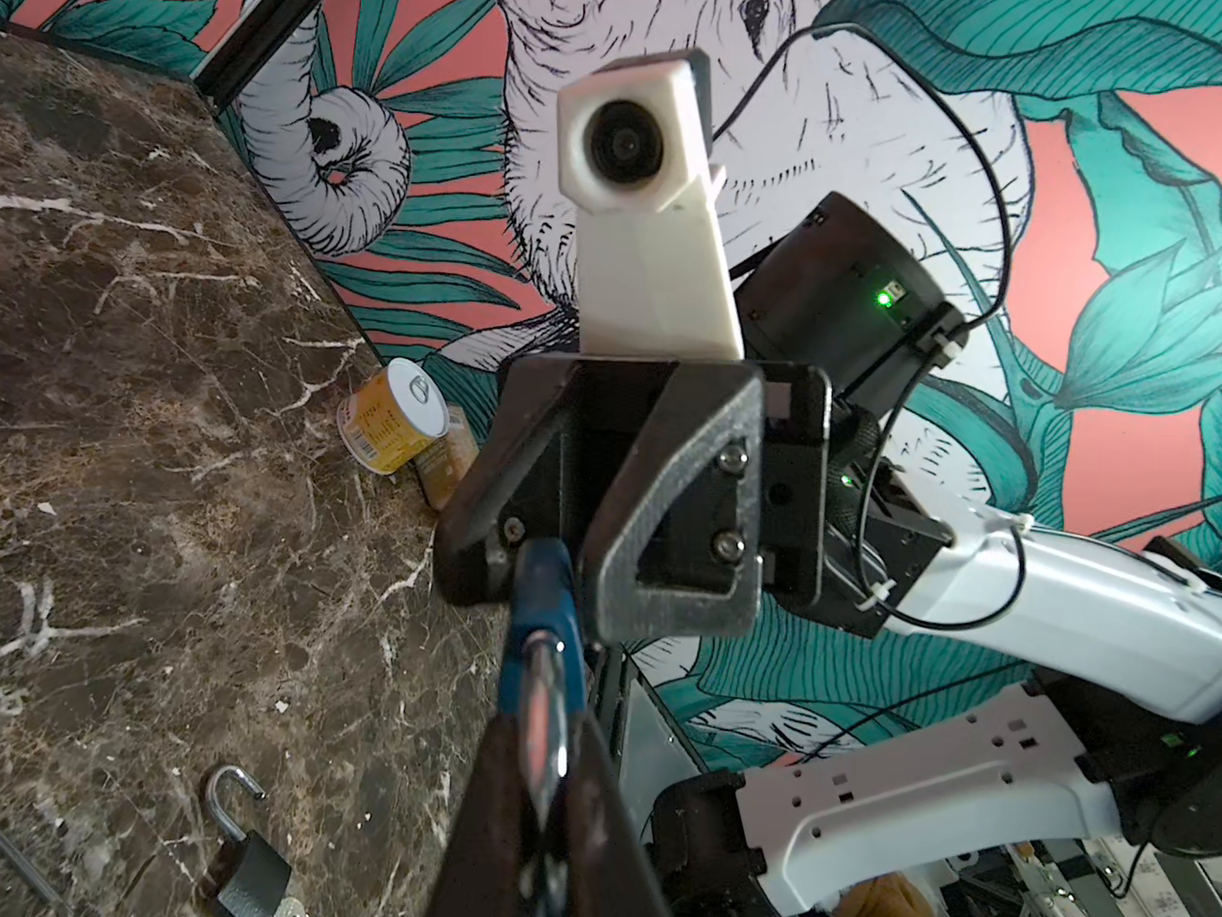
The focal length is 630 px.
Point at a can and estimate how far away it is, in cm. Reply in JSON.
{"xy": [391, 418], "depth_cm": 52.0}
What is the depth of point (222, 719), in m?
0.329
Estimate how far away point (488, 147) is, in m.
0.671
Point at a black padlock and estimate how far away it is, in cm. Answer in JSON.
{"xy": [253, 892], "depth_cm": 28.9}
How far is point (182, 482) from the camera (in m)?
0.387
